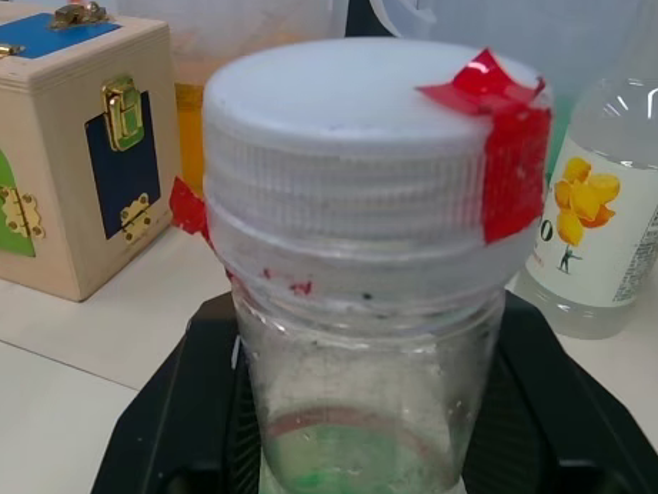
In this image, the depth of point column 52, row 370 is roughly 26.9cm.
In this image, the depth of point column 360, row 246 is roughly 5.3cm.
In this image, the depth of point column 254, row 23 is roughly 34.7cm.
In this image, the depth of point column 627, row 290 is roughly 30.0cm.
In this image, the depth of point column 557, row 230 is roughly 29.1cm.
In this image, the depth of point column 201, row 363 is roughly 6.5cm.
